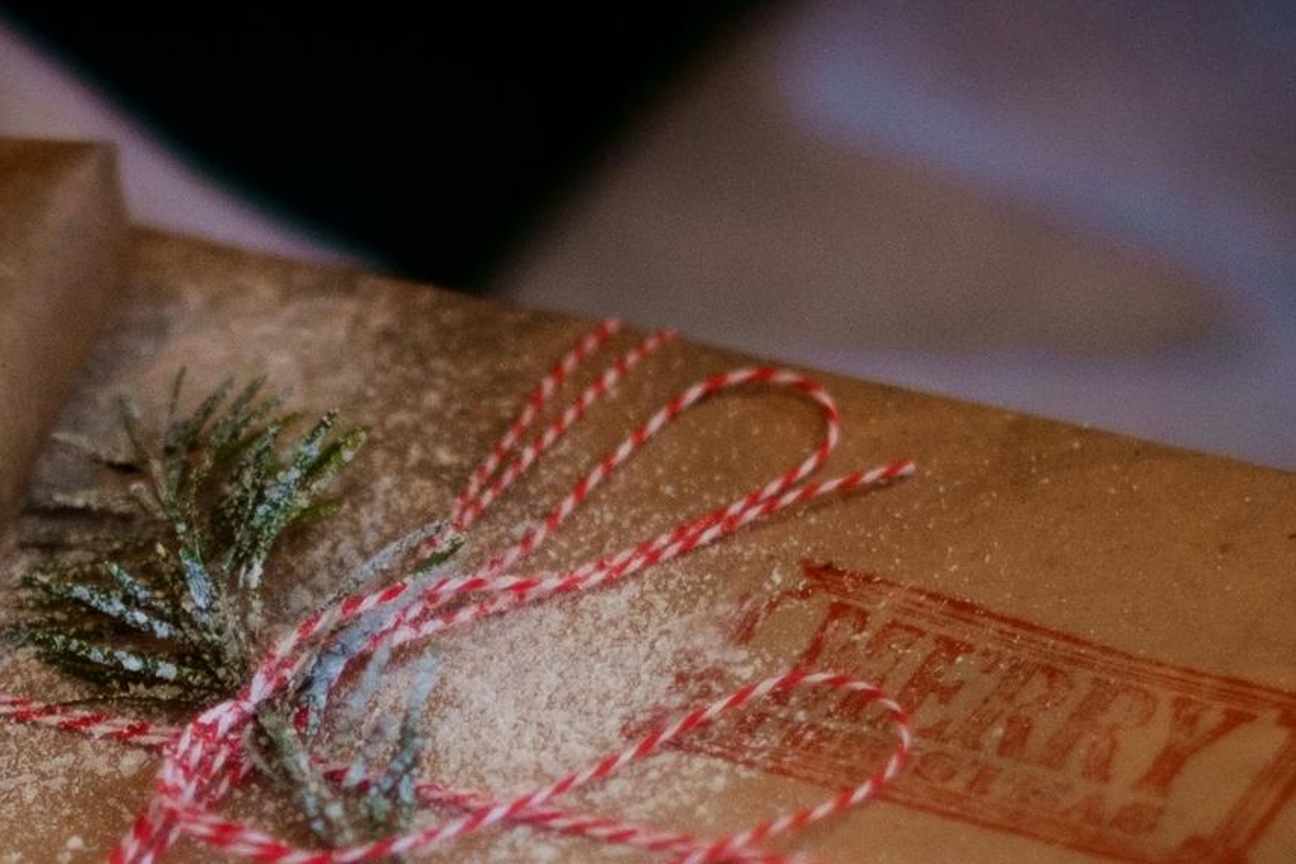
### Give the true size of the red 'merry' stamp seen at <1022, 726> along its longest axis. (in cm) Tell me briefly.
About 6.5 cm.

